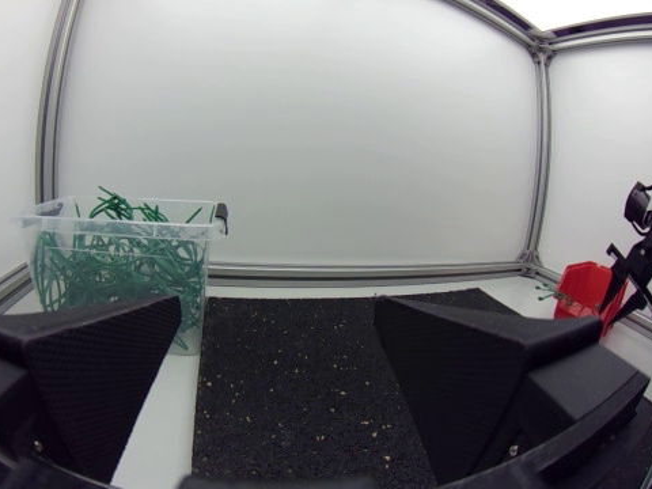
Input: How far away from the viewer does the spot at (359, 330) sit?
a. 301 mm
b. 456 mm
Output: b. 456 mm
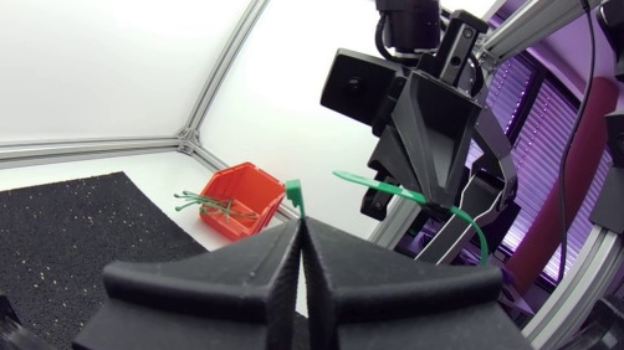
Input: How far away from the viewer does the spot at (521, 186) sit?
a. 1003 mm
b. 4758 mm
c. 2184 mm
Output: c. 2184 mm
